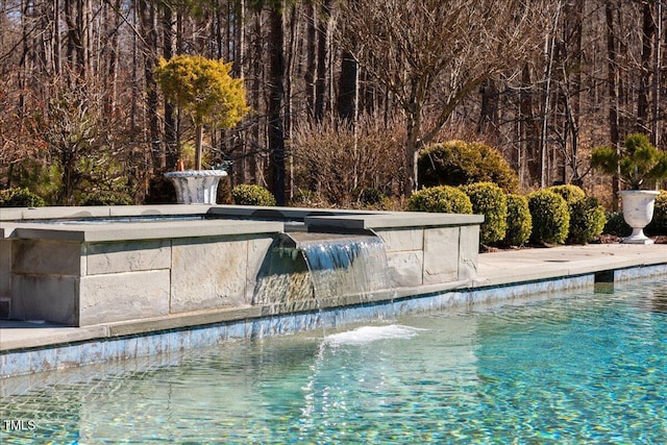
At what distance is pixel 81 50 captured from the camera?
25516 millimetres

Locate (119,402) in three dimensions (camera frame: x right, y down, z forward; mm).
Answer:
(-1450, 1221, 6230)

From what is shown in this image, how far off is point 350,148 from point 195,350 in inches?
451

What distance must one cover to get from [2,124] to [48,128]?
2.87 feet

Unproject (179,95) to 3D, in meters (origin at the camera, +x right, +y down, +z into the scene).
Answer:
(-2.61, -2.16, 15.62)

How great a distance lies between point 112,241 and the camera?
24.2ft

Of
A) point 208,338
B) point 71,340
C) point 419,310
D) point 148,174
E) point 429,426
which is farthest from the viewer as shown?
point 148,174

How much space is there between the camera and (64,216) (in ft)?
37.5

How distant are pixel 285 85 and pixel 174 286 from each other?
22.5 meters

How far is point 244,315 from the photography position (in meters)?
8.50

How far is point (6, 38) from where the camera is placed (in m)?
34.4

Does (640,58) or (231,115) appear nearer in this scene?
(231,115)

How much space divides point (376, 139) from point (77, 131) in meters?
6.12

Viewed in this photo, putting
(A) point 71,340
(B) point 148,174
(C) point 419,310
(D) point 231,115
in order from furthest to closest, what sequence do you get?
(B) point 148,174
(D) point 231,115
(C) point 419,310
(A) point 71,340

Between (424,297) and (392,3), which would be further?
(392,3)

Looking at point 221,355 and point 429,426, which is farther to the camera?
point 221,355

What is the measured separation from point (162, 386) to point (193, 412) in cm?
79

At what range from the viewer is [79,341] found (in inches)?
277

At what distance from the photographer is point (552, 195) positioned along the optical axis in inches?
635

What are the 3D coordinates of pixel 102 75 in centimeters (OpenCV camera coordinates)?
(-669, -426, 2666)

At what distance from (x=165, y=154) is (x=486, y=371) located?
18.6 m

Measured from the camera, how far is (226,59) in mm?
30984

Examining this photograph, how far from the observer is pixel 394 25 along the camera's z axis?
1656 cm
